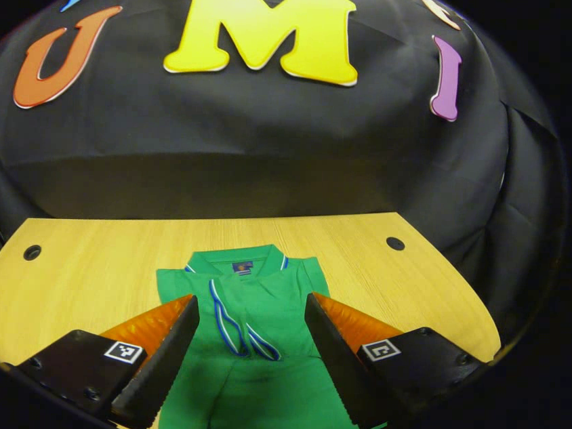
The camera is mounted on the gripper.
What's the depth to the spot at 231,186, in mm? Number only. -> 396
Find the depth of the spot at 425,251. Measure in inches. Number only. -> 17.9
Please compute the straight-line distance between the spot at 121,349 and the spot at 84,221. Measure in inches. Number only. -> 18.4
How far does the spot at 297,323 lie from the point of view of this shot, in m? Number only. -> 0.257
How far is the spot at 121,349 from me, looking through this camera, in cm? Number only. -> 5.4
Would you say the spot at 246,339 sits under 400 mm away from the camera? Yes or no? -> yes
